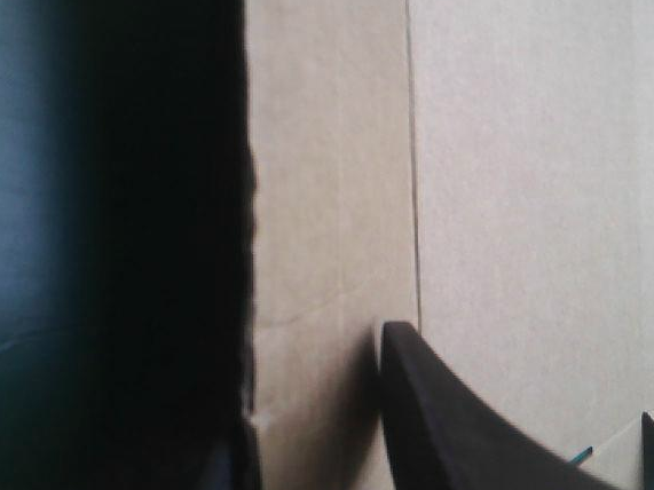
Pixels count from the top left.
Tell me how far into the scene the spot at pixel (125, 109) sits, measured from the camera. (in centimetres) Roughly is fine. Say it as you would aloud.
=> eleven centimetres
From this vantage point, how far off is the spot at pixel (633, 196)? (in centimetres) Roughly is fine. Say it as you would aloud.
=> twenty-eight centimetres
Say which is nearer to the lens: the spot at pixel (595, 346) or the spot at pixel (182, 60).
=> the spot at pixel (182, 60)
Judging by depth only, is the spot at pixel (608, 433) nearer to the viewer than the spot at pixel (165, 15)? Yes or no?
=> no
